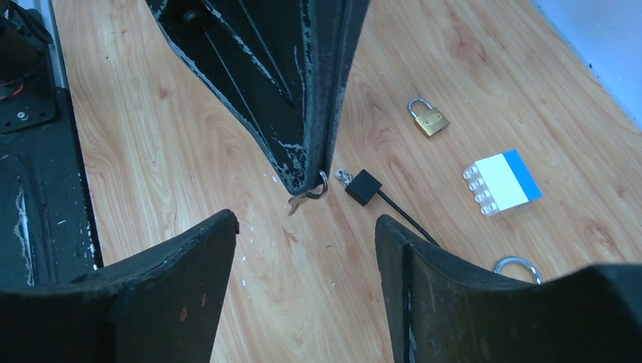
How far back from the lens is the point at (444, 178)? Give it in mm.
Estimated at 411 mm.
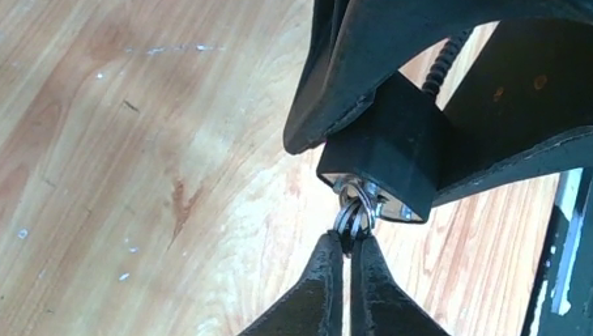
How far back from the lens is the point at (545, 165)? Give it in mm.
Estimated at 129 mm.
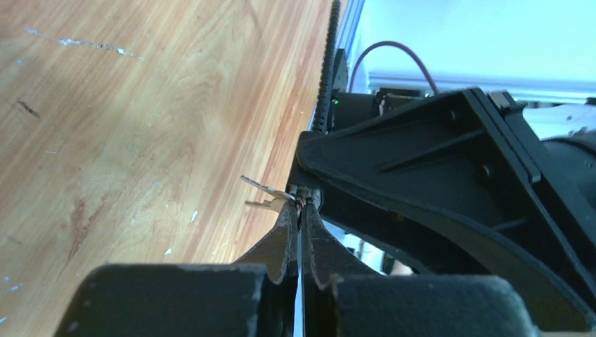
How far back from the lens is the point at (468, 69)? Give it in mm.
Estimated at 675 mm.
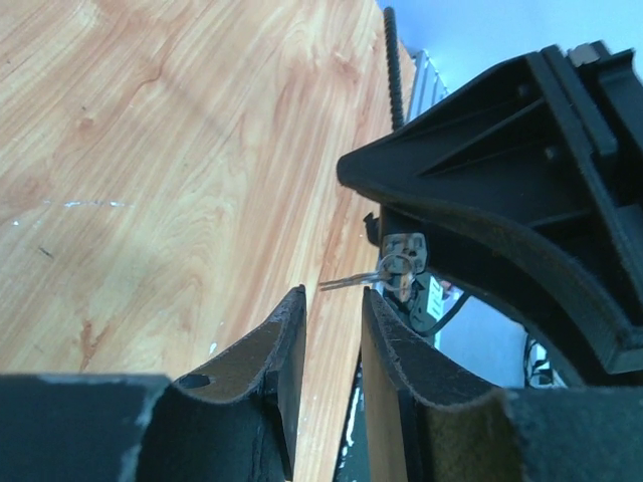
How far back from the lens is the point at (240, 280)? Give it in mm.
Estimated at 289 mm.
